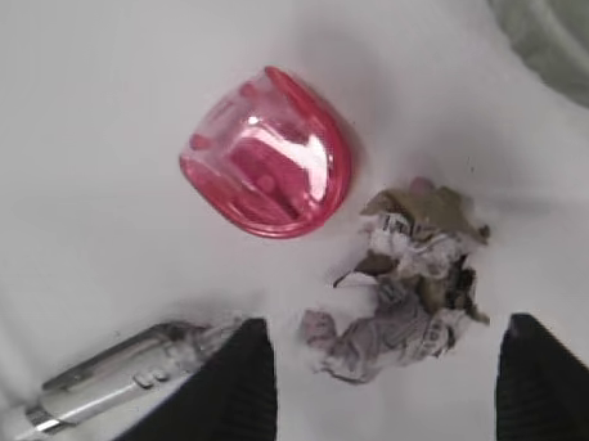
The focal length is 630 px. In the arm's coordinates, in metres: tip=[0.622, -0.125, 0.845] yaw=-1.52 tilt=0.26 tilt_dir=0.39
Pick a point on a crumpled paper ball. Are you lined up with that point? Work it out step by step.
Crumpled paper ball: pixel (399, 291)
Where the gripper would land: (392, 276)
Offset right in the image ≈ 0.002 m
Offset up in the image ≈ -0.004 m
Image right, in the arm's axes = (cos(yaw), sin(yaw)) = (cos(-1.52), sin(-1.52)) = (0.051, -0.999)
Image up, in the arm's axes = (-sin(yaw), cos(yaw)) = (0.999, 0.051)
Move = offset right * image right + offset up * image up = 0.002 * (0.051, -0.999) + (-0.004) * (0.999, 0.051) = (-0.004, -0.002) m
New position = tip + move = (0.622, -0.125) + (-0.004, -0.002) = (0.618, -0.127) m
Length of the move = sqrt((-0.004)^2 + (-0.002)^2) = 0.004 m
Lined up (within 0.02 m)? 0.004 < 0.02, so yes
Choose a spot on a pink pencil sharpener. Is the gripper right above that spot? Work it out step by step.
Pink pencil sharpener: pixel (268, 152)
Where the gripper would land: (392, 276)
Offset right in the image ≈ -0.031 m
Offset up in the image ≈ 0.031 m
Image right, in the arm's axes = (cos(yaw), sin(yaw)) = (cos(-1.52), sin(-1.52)) = (0.051, -0.999)
Image up, in the arm's axes = (-sin(yaw), cos(yaw)) = (0.999, 0.051)
Move = offset right * image right + offset up * image up = -0.031 * (0.051, -0.999) + 0.031 * (0.999, 0.051) = (0.029, 0.033) m
New position = tip + move = (0.622, -0.125) + (0.029, 0.033) = (0.651, -0.092) m
Length of the move = sqrt(0.029^2 + 0.033^2) = 0.044 m
Lined up (within 0.02 m)? 0.044 >= 0.02, so no
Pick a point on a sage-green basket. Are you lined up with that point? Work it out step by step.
Sage-green basket: pixel (553, 40)
Where the gripper would land: (392, 276)
Offset right in the image ≈ 0.041 m
Offset up in the image ≈ 0.059 m
Image right, in the arm's axes = (cos(yaw), sin(yaw)) = (cos(-1.52), sin(-1.52)) = (0.051, -0.999)
Image up, in the arm's axes = (-sin(yaw), cos(yaw)) = (0.999, 0.051)
Move = offset right * image right + offset up * image up = 0.041 * (0.051, -0.999) + 0.059 * (0.999, 0.051) = (0.061, -0.038) m
New position = tip + move = (0.622, -0.125) + (0.061, -0.038) = (0.683, -0.163) m
Length of the move = sqrt(0.061^2 + (-0.038)^2) = 0.072 m
Lined up (within 0.02 m)? 0.072 >= 0.02, so no
